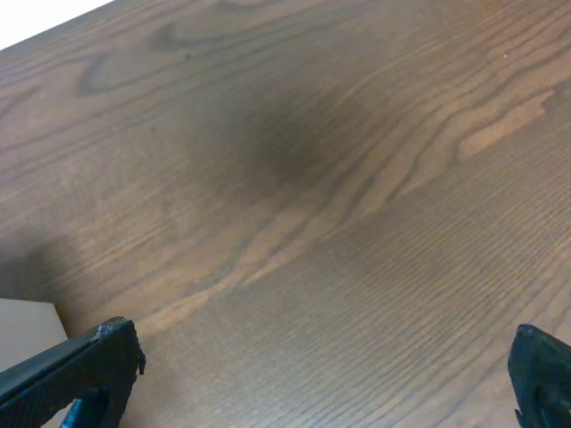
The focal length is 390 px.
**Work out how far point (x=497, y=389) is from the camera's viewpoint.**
11.1 in.

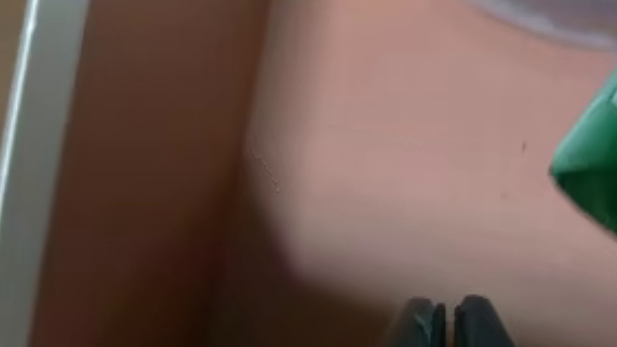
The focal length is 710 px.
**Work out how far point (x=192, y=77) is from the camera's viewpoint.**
8.4 in.

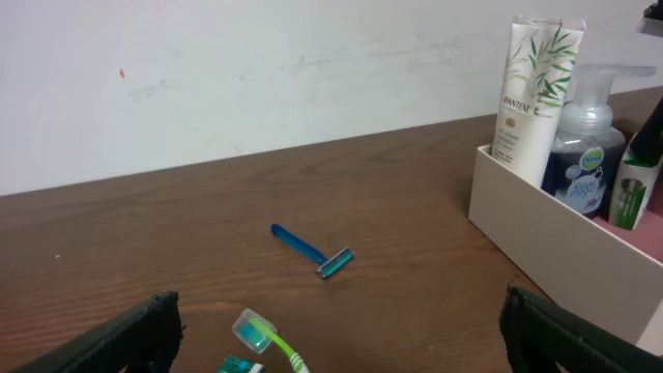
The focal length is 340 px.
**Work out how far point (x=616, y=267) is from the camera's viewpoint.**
8.5 in.

